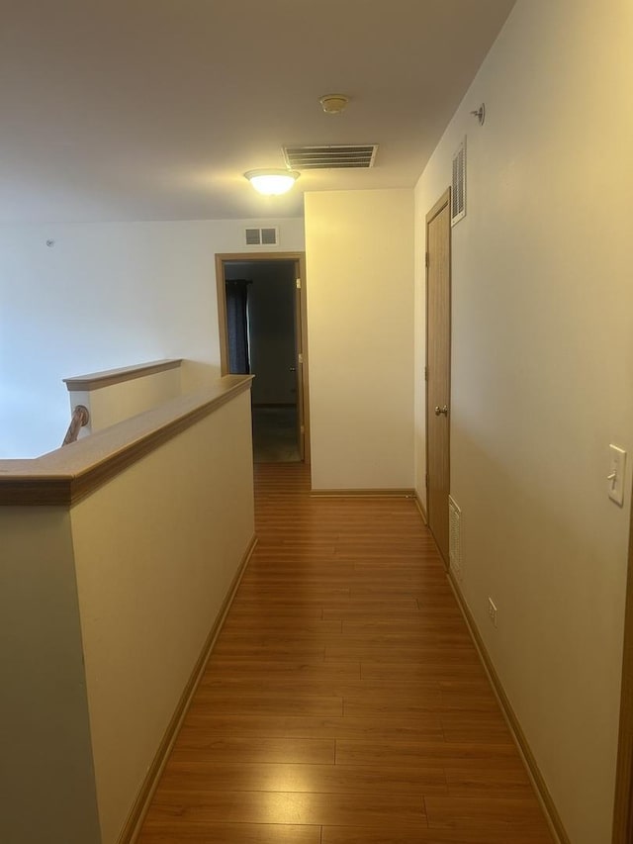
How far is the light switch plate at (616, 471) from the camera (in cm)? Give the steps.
Endpoints: (617, 446), (614, 503)
Actual size ≈ 12.4 cm
Apparent size = sqrt((617 - 614)^2 + (503 - 446)^2) = 57 px
Focal length ≈ 610 px
Distance = focal length * actual size / apparent size = 610 * 12.4 / 57 = 132.7 cm
